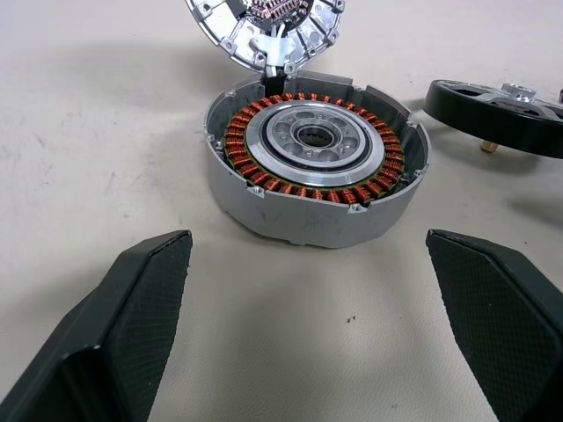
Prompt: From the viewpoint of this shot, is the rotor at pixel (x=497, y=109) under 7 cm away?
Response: nope

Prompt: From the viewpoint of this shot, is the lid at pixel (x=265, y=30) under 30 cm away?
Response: yep

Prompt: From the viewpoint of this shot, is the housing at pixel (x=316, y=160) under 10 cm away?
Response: nope

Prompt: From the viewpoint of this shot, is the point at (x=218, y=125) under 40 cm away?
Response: yep

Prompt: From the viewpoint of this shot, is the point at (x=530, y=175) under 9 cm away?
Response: nope

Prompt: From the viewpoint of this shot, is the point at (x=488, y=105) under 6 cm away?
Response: nope

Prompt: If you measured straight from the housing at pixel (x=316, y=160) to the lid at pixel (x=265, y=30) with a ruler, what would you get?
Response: 7.8 cm

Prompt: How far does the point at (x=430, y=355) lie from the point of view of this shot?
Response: 11.0 cm

